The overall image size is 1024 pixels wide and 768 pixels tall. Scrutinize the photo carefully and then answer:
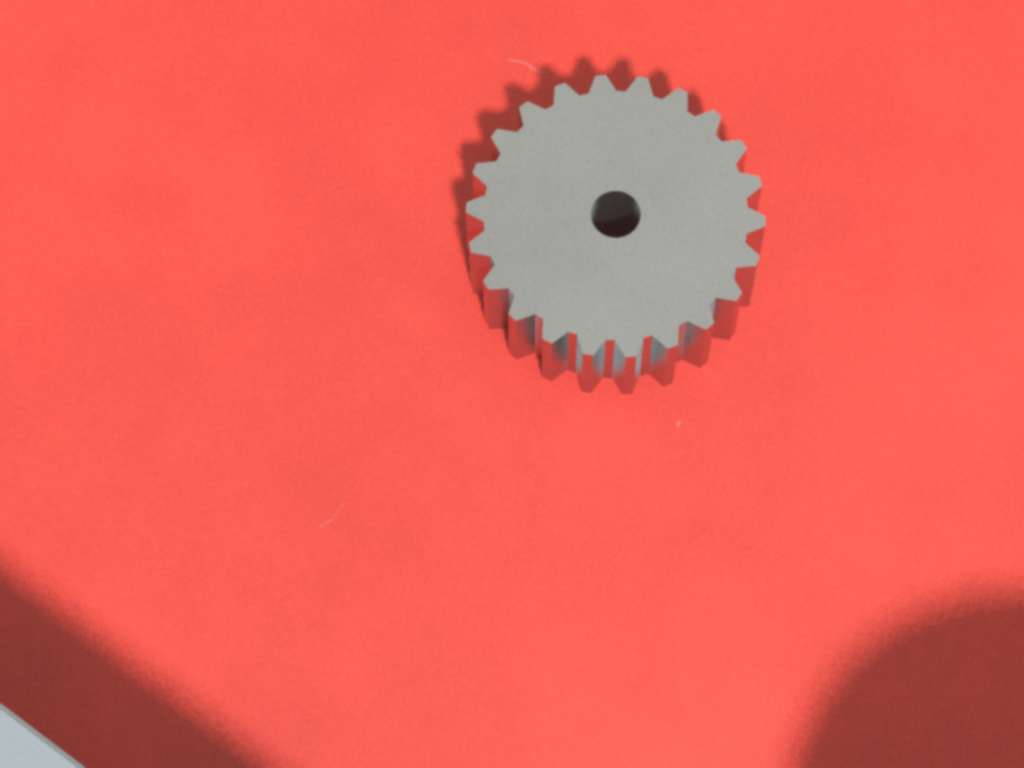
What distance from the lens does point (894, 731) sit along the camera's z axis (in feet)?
2.103

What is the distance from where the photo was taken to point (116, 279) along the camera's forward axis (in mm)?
666

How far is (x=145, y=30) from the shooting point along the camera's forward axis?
680 millimetres

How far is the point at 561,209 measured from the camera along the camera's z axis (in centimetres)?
64.5

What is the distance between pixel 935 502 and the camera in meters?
0.653

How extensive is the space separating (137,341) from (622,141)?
94 mm

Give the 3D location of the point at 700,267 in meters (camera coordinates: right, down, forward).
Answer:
(0.033, -0.020, 0.642)

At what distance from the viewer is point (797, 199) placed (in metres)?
0.670

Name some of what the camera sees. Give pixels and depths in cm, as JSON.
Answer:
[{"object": "gear", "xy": [633, 194], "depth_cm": 64.6}]

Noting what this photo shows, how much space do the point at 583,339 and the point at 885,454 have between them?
0.060 meters

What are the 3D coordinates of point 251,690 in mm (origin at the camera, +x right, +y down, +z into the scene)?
(-45, 53, 643)

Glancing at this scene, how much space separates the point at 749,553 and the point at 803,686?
0.025m

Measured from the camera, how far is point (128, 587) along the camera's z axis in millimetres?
649

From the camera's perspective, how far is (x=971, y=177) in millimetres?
671

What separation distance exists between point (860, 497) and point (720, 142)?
2.65 inches
